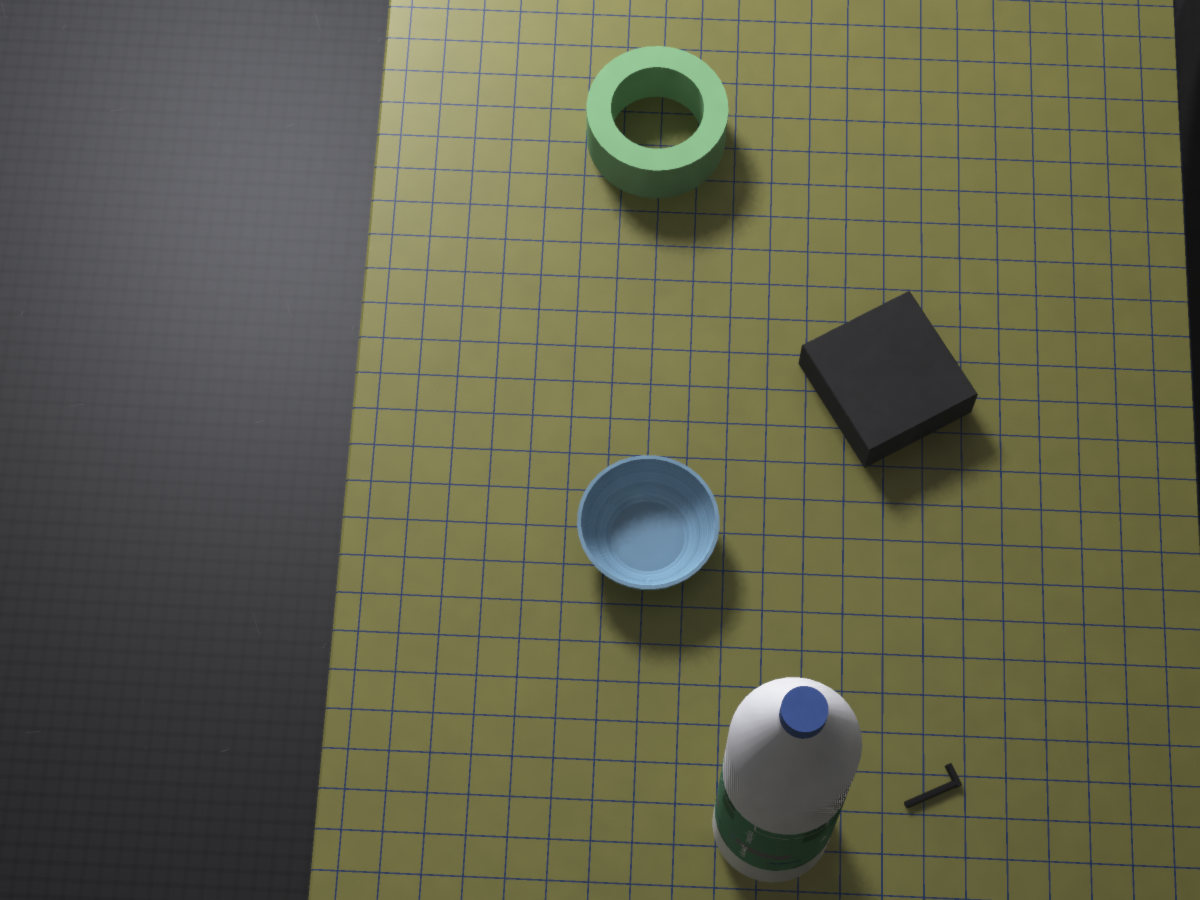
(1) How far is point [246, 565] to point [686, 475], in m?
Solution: The direct distance between point [246, 565] and point [686, 475] works out to 0.81 metres.
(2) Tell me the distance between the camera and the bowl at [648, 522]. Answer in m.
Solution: The picture puts the bowl at [648, 522] at a depth of 1.91 metres.
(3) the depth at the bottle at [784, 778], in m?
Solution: From the lens, the bottle at [784, 778] is about 1.58 metres away.
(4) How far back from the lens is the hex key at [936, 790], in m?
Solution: In camera coordinates, the hex key at [936, 790] has a depth of 1.83 metres.
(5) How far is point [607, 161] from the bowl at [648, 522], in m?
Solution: Going straight from point [607, 161] to the bowl at [648, 522] covers 0.31 metres.
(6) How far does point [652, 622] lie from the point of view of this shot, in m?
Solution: Point [652, 622] sits 1.89 metres from the camera.
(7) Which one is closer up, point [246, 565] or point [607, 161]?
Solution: In this photo, of point [246, 565] and point [607, 161], the one closer to the camera is point [607, 161].
